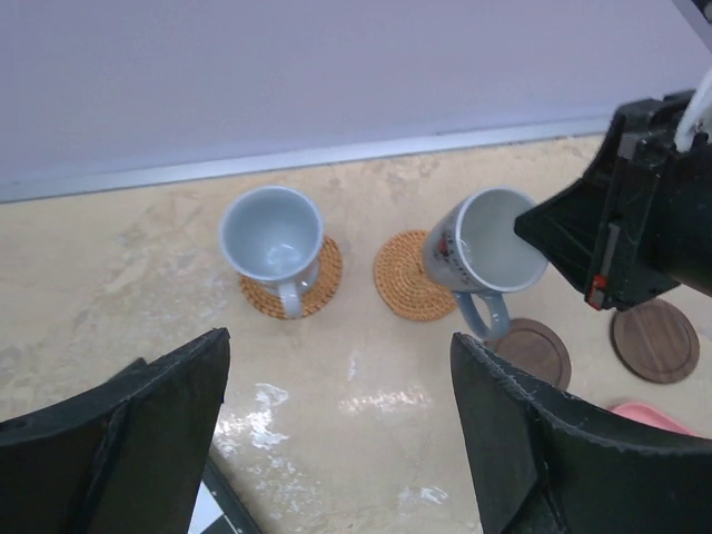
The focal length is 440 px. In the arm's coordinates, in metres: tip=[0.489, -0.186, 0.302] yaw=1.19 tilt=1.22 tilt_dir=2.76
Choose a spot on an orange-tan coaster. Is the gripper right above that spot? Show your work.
Orange-tan coaster: at (414, 297)
Spot straight below the gripper: (344, 406)
Error right in the image ~ 0.070 m
Error up in the image ~ 0.108 m
Image right, in the arm's axes = (cos(yaw), sin(yaw)) = (cos(1.19), sin(1.19)) = (0.372, 0.928)
Image up, in the arm's axes = (-sin(yaw), cos(yaw)) = (-0.928, 0.372)
Move = error right * image right + error up * image up = 0.070 * (0.372, 0.928) + 0.108 * (-0.928, 0.372) = (-0.074, 0.105) m
Target = tip + move = (0.489, -0.186) + (-0.074, 0.105) = (0.415, -0.081) m
Distance to move = sqrt((-0.074)**2 + 0.105**2) = 0.128 m
Lined up (within 0.02 m)? 0.128 >= 0.02, so no
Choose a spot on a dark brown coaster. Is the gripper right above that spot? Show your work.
Dark brown coaster: at (653, 338)
Spot straight below the gripper: (344, 406)
Error right in the image ~ 0.317 m
Error up in the image ~ 0.066 m
Image right, in the arm's axes = (cos(yaw), sin(yaw)) = (cos(1.19), sin(1.19)) = (0.372, 0.928)
Image up, in the arm's axes = (-sin(yaw), cos(yaw)) = (-0.928, 0.372)
Move = error right * image right + error up * image up = 0.317 * (0.372, 0.928) + 0.066 * (-0.928, 0.372) = (0.057, 0.319) m
Target = tip + move = (0.489, -0.186) + (0.057, 0.319) = (0.546, 0.133) m
Distance to move = sqrt(0.057**2 + 0.319**2) = 0.324 m
Lined up (within 0.02 m)? 0.324 >= 0.02, so no
